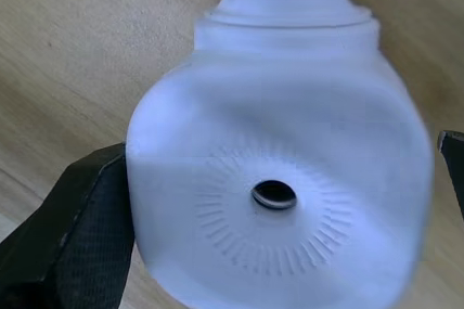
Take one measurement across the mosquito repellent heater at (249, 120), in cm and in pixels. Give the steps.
True size ≈ 5.4 cm
Opposite edges: (128, 175), (386, 60)
Size in the image = √((386 − 128)² + (175 − 60)²) = 282 px
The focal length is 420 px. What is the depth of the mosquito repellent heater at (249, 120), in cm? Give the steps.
Depth = focal length × true size / size in the image = 420 × 5.4 / 282 = 8.0 cm
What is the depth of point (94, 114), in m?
0.117
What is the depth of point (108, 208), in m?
0.080
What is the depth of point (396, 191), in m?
0.076
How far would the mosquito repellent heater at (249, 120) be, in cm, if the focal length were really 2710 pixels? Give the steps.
Depth = focal length × true size / size in the image = 2710 × 5.4 / 282 = 51.9 cm
